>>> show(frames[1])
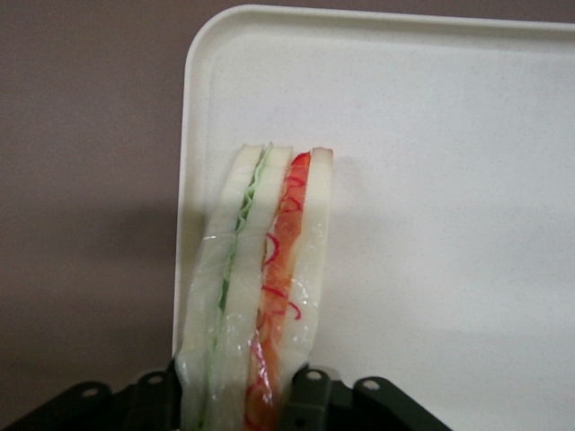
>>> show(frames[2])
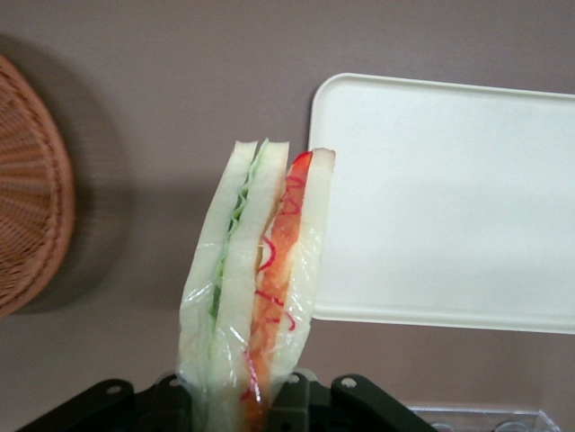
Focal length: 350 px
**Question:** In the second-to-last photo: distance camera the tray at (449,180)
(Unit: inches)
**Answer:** 7.6

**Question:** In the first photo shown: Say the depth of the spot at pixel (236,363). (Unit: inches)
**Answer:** 4.5

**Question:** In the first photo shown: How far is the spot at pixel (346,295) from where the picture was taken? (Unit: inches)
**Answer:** 8.0

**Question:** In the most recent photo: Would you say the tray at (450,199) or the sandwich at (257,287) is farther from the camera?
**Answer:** tray

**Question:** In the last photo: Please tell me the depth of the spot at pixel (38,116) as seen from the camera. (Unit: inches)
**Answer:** 11.9

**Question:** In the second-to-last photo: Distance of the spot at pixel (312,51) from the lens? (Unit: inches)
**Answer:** 7.5

